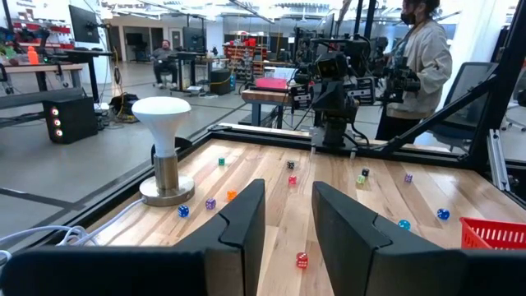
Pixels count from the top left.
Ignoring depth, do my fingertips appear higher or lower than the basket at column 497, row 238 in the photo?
higher
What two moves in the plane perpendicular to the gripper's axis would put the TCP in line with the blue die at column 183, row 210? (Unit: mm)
138 mm left, 176 mm down
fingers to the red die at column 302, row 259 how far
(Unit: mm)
263 mm
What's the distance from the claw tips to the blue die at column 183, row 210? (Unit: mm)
344 mm
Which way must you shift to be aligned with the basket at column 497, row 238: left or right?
right
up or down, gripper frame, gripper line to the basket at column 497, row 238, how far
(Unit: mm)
186 mm down
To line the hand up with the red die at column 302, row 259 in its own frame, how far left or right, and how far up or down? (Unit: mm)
37 mm right, 193 mm down
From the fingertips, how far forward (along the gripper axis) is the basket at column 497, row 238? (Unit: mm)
207 mm
